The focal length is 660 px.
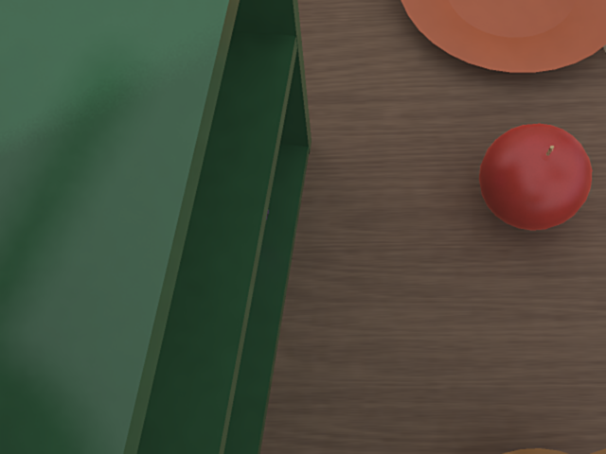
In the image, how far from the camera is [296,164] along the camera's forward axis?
0.537m

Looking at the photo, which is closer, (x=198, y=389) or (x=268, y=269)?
(x=198, y=389)

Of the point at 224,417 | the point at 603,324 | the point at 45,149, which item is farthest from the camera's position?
the point at 603,324

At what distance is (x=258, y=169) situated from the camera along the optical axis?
1.235 ft

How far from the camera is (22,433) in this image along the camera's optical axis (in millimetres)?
189

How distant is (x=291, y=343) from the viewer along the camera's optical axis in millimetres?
496

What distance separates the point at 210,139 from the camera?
1.265ft

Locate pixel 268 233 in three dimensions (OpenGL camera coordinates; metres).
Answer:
(-0.027, -0.005, -0.516)

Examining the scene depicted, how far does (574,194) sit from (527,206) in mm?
33

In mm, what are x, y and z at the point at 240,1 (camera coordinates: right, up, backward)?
(-36, 132, -387)

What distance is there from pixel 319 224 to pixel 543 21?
274mm

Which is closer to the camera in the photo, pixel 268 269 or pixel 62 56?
pixel 62 56

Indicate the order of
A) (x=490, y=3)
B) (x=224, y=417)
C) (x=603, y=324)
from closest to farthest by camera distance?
(x=224, y=417) < (x=603, y=324) < (x=490, y=3)

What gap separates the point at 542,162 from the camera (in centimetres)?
45.8

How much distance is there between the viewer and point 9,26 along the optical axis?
9.58 inches

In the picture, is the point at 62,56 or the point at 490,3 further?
the point at 490,3

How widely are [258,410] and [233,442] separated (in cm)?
2.7

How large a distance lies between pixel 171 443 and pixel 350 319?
0.676 feet

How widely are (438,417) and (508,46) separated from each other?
0.318 meters

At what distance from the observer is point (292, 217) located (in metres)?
0.520

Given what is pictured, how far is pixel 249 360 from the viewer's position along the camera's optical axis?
0.480m

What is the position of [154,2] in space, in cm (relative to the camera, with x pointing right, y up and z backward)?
(-5.5, 8.3, -24.4)
